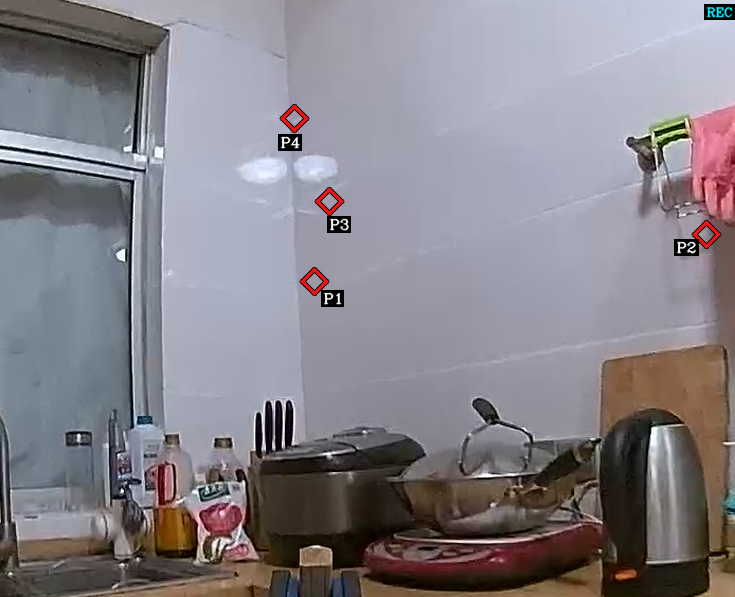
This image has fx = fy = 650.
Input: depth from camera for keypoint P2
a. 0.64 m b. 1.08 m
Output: b. 1.08 m
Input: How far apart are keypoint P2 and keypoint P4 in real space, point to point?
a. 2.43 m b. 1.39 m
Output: b. 1.39 m
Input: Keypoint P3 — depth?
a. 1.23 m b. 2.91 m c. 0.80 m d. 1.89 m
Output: d. 1.89 m
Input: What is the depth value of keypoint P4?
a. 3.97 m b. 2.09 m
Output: b. 2.09 m
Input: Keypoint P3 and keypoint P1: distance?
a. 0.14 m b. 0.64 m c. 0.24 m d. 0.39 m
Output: c. 0.24 m
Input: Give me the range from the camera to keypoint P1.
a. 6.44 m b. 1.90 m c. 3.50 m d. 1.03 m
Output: b. 1.90 m
